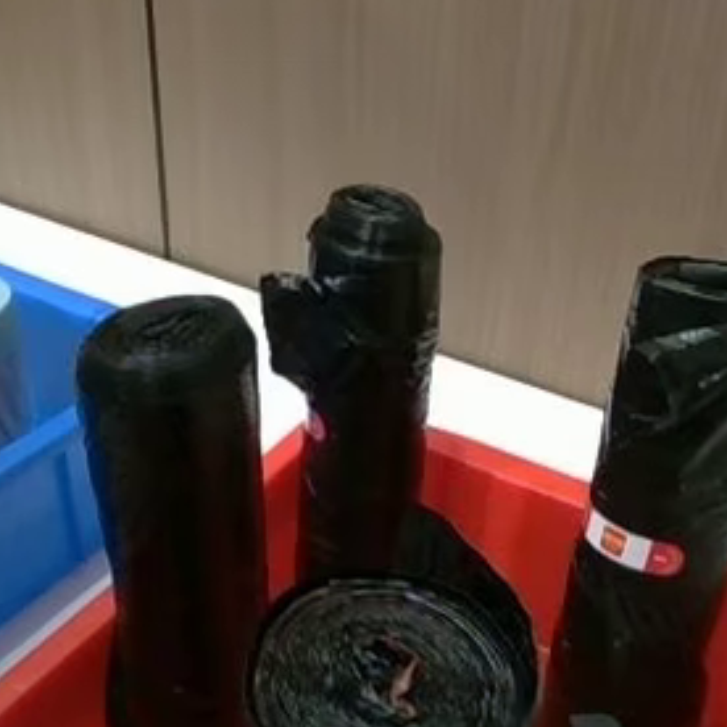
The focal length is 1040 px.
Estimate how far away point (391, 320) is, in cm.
30.2
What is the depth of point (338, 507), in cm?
34.2
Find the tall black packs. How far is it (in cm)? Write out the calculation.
Pixel: (185, 554)
Edge pixels: (110, 573), (268, 565)
Apparent span = sqrt((268 - 110)^2 + (573 - 565)^2) = 158 px
Actual span ≈ 3.9 cm
Depth = focal length * actual span / apparent span = 1040 * 3.9 / 158 = 25.7 cm
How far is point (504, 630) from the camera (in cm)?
16.3
